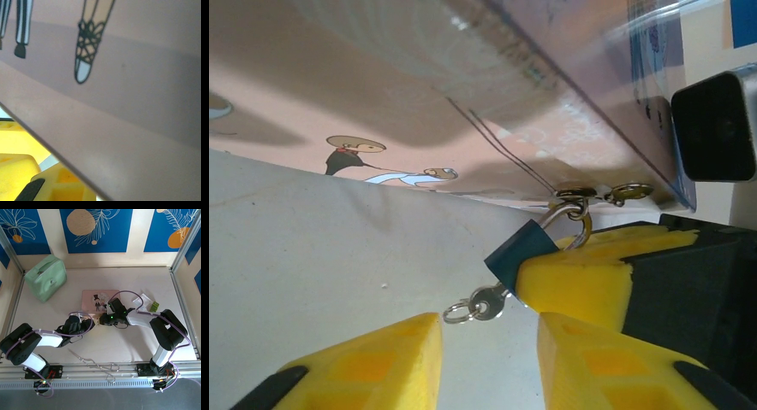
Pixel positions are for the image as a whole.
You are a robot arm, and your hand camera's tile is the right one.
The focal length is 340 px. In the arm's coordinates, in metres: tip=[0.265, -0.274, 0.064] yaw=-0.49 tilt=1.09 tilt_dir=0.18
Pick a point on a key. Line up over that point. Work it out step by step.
Key: at (486, 300)
Spot straight below the gripper: (378, 313)
Gap right in the picture ~ 0.029 m
Gap up in the picture ~ 0.002 m
Picture right, in the arm's axes = (cos(yaw), sin(yaw)) = (cos(-0.49), sin(-0.49)) = (0.882, -0.471)
Picture up, in the arm's axes = (-sin(yaw), cos(yaw)) = (0.471, 0.882)
Move = gap right * picture right + gap up * picture up = 0.029 * (0.882, -0.471) + 0.002 * (0.471, 0.882) = (0.027, -0.012) m
Goal = tip + move = (0.265, -0.274) + (0.027, -0.012) = (0.292, -0.286) m
Distance to move = sqrt(0.027**2 + (-0.012)**2) = 0.030 m
Lined up before the move (within 0.02 m)? 0.030 >= 0.02, so no
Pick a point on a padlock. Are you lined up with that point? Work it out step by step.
Padlock: at (522, 252)
Spot straight below the gripper: (378, 313)
Gap right in the picture ~ 0.032 m
Gap up in the picture ~ 0.021 m
Picture right, in the arm's axes = (cos(yaw), sin(yaw)) = (cos(-0.49), sin(-0.49)) = (0.882, -0.471)
Picture up, in the arm's axes = (-sin(yaw), cos(yaw)) = (0.471, 0.882)
Move = gap right * picture right + gap up * picture up = 0.032 * (0.882, -0.471) + 0.021 * (0.471, 0.882) = (0.038, 0.003) m
Goal = tip + move = (0.265, -0.274) + (0.038, 0.003) = (0.303, -0.271) m
Distance to move = sqrt(0.038**2 + 0.003**2) = 0.038 m
Lined up (within 0.02 m)? 0.038 >= 0.02, so no
